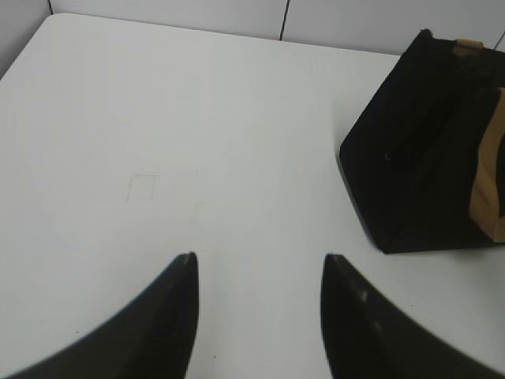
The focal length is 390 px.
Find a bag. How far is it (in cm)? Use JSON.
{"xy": [423, 151], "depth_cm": 34.5}
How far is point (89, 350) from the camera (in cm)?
6.9
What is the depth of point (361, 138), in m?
0.442
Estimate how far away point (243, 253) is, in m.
0.406
